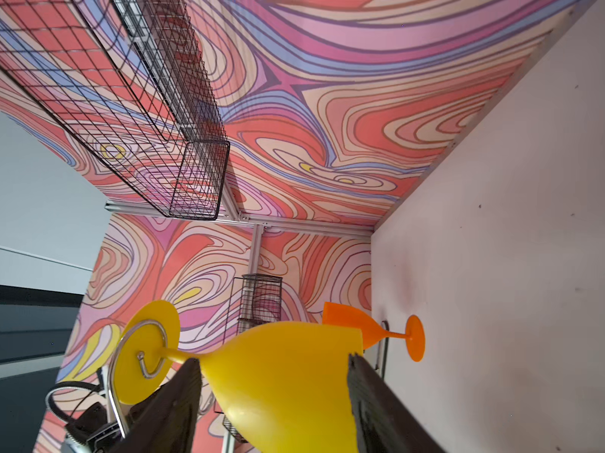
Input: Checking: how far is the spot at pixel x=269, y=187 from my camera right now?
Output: 70.4 centimetres
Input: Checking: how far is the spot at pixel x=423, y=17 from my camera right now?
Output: 31.0 centimetres
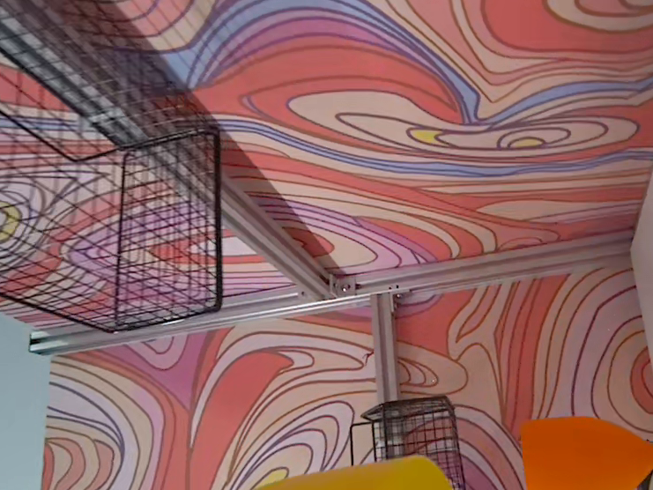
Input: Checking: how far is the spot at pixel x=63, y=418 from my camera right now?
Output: 104.9 centimetres
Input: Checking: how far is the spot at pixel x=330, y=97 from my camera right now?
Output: 57.4 centimetres
